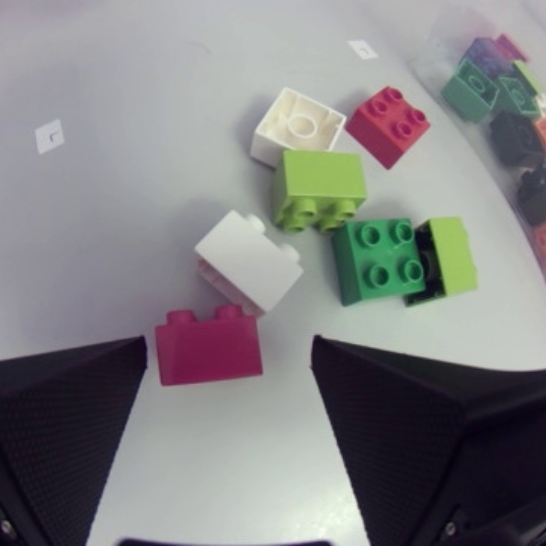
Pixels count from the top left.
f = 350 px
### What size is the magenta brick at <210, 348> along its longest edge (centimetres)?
3.1 cm

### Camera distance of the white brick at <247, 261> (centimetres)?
11.1 cm

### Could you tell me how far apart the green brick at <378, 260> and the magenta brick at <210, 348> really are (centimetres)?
7.3 cm

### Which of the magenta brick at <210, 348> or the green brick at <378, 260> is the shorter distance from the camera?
the magenta brick

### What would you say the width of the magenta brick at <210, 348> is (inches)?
0.8 in

